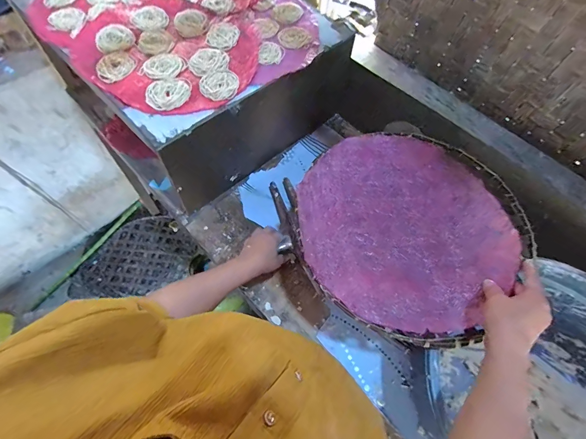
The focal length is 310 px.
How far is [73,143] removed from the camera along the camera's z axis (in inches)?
43.83

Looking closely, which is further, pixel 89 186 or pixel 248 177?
pixel 89 186

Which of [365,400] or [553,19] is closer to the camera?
[365,400]

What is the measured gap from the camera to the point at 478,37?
714 millimetres

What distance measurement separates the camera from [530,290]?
38.0cm

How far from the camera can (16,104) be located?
3.033 feet

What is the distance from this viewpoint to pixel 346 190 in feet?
1.780

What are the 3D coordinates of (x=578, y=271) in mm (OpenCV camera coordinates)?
(503, 92, 542)

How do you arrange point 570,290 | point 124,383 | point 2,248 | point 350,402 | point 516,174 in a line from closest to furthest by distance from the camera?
1. point 124,383
2. point 350,402
3. point 570,290
4. point 516,174
5. point 2,248

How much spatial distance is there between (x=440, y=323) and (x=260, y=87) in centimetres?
52.5

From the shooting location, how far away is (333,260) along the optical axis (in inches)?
18.45

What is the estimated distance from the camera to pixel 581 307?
55.8 cm

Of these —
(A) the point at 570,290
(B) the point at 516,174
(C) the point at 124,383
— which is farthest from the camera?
(B) the point at 516,174

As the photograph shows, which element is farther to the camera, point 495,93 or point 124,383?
point 495,93

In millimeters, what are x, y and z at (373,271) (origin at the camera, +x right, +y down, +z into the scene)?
(121, 79, 463)

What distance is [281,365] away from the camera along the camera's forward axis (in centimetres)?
31.8

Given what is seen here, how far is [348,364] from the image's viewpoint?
1.963ft

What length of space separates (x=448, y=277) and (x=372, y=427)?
0.812 ft

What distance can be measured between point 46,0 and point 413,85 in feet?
3.003

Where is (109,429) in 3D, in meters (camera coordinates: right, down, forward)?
(-0.116, 0.133, 0.194)

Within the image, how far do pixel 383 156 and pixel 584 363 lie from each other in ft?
1.820

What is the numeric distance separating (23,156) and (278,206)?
3.069 feet

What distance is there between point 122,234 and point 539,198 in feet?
5.242
